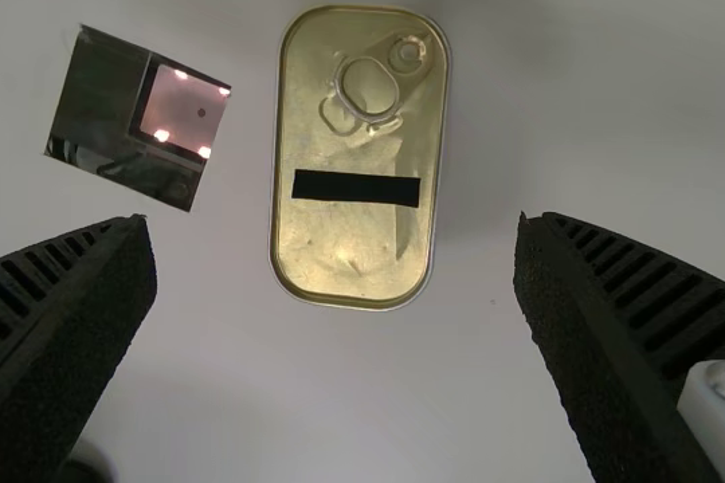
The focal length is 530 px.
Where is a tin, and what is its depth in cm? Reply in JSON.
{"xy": [357, 235], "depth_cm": 17.9}
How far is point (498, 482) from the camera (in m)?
0.244
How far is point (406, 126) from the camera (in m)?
0.173
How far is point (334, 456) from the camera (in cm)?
24.8
